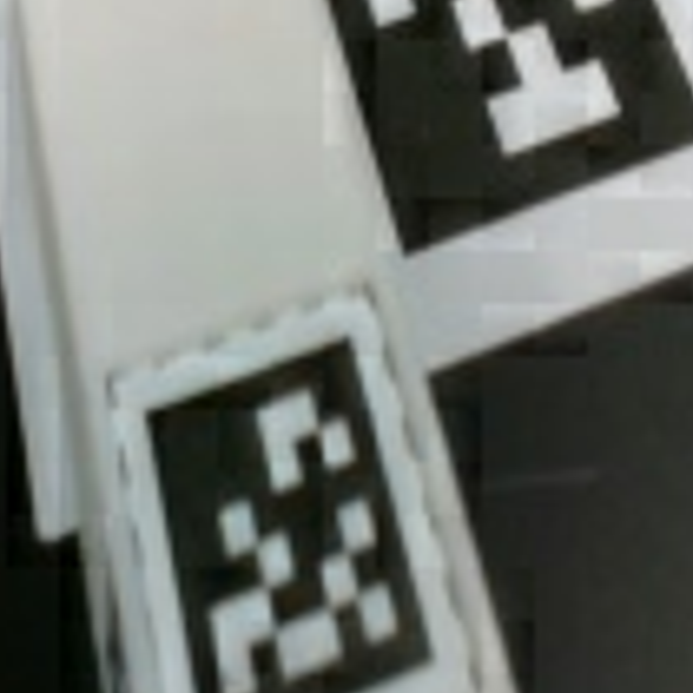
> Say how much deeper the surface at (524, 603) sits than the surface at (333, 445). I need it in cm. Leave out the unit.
3
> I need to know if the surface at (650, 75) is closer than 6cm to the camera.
nope
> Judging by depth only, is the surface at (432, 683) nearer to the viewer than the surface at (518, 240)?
yep
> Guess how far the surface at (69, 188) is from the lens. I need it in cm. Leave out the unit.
10
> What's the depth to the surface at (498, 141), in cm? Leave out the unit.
15
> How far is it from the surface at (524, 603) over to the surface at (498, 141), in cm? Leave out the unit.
4
